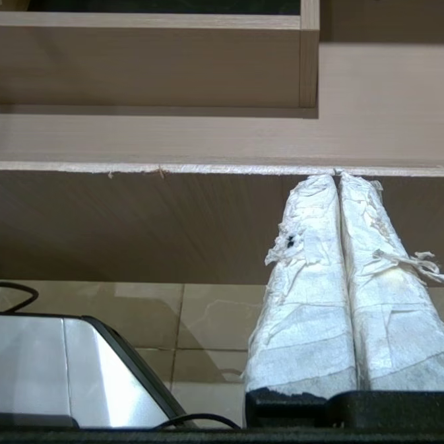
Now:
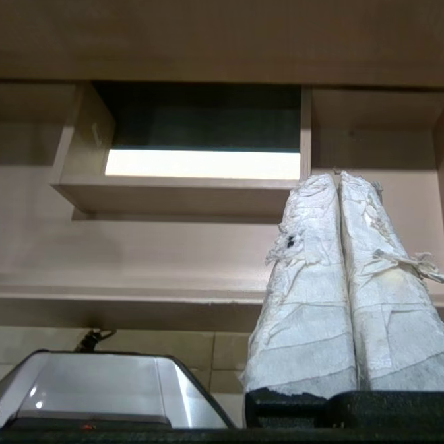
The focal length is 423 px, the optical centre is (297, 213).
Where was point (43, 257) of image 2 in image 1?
out of view
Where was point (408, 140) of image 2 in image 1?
out of view
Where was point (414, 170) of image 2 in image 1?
out of view
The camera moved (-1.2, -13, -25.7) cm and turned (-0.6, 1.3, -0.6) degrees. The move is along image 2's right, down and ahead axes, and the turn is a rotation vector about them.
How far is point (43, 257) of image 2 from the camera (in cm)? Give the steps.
Same point in image 1: out of view, so can't triangulate
Estimated depth: about 68.6 cm
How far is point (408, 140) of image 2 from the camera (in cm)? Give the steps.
Same point in image 1: out of view, so can't triangulate
Estimated depth: about 78.8 cm
